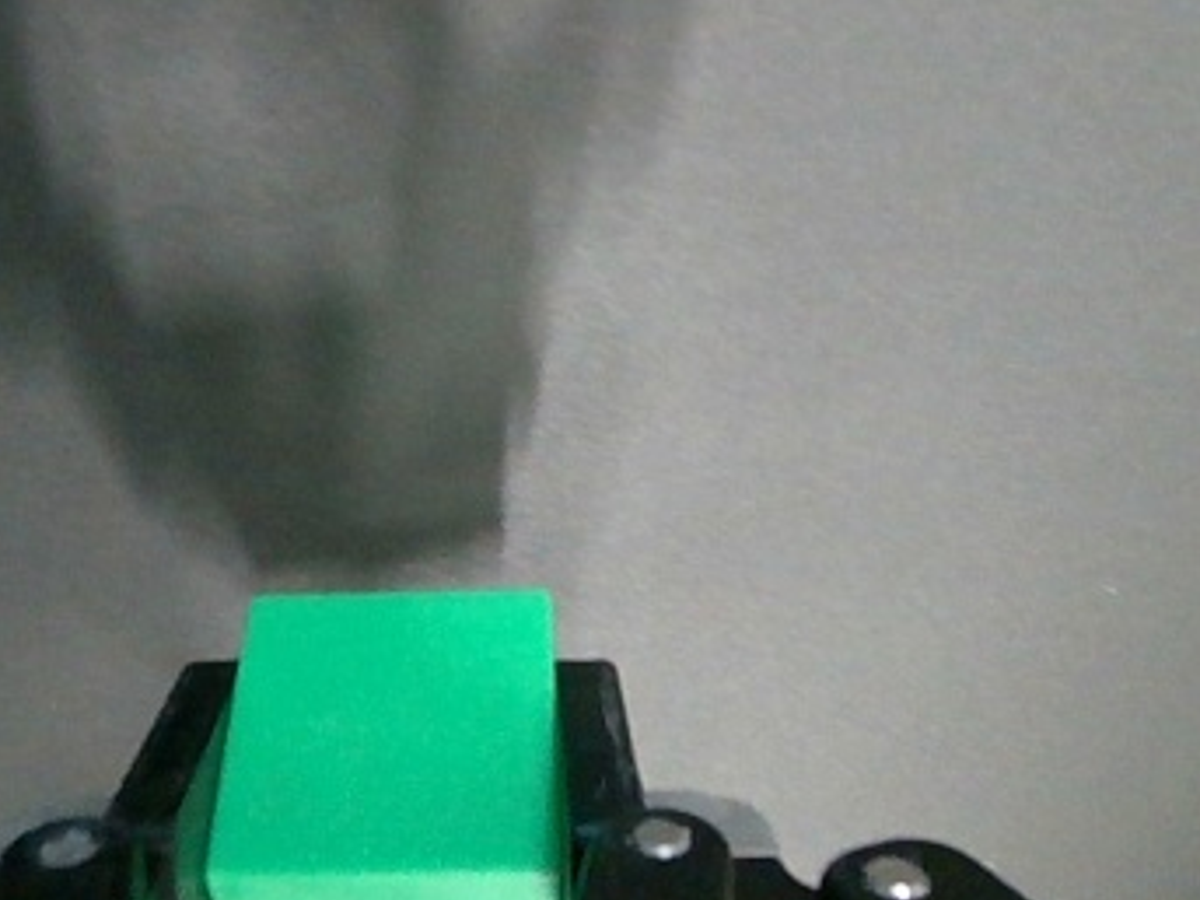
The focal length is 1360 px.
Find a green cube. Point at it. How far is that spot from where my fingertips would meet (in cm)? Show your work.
Where the fingertips would meet: at (401, 797), depth ≈ 16.4 cm
Green cube: at (393, 807), depth ≈ 13.0 cm
Ahead = object depth − fingertip depth = 13.0 − 16.4 = -3.4 cm
Right of the fingertips ≈ 0.1 cm
Down from the fingertips ≈ -1.2 cm
Straight-line distance = √(ahead² + right² + down²) = √((-3.4)² + 0.1² + (-1.2)²) = 3.6 cm
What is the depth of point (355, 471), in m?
0.17
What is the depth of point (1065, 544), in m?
0.20
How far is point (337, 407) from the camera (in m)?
0.17
